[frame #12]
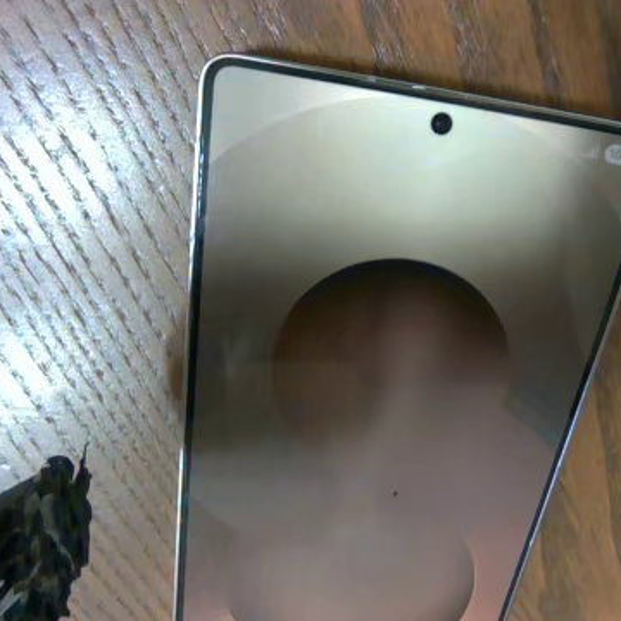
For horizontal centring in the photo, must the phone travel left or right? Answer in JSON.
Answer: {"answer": "left"}
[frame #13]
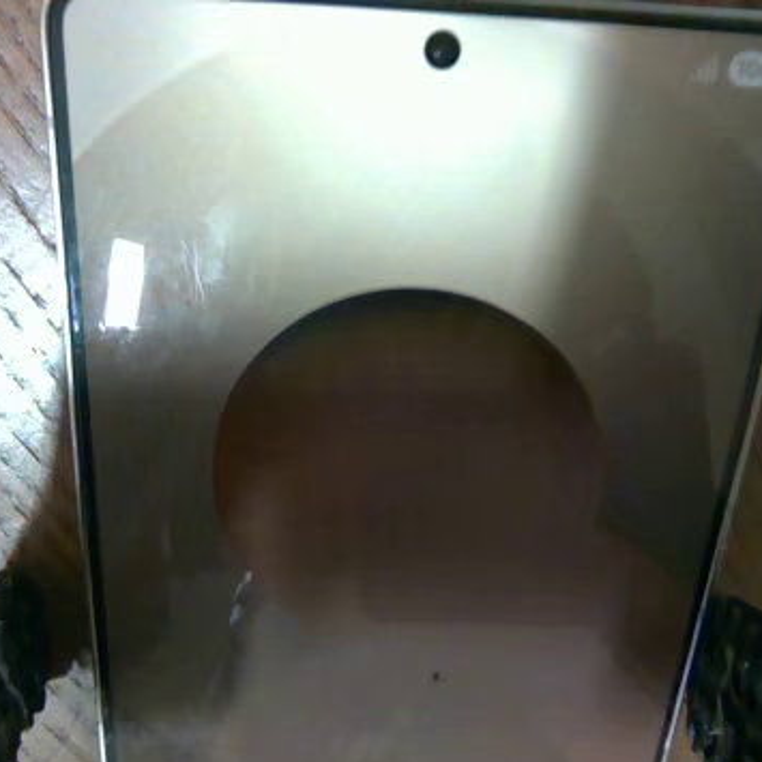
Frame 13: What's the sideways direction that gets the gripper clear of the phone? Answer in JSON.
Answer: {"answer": "left"}
